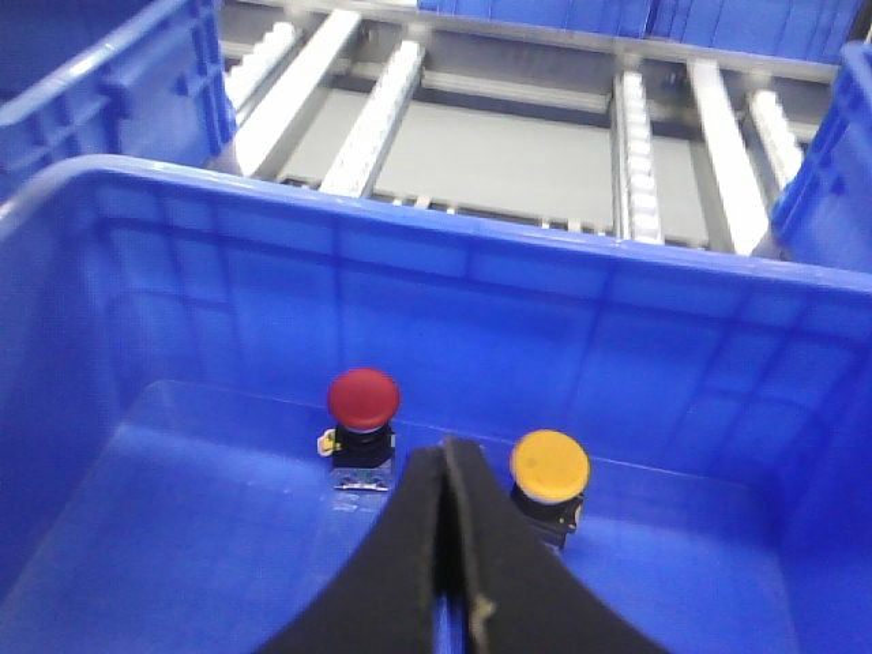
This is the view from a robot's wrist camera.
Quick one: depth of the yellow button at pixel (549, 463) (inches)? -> About 13.0 inches.
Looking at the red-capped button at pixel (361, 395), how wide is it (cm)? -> About 3.8 centimetres.
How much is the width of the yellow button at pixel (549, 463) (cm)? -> About 3.7 centimetres.
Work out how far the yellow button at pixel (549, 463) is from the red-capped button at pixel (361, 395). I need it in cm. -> About 10.2 centimetres.
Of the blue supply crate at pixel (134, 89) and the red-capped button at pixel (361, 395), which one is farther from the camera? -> The blue supply crate.
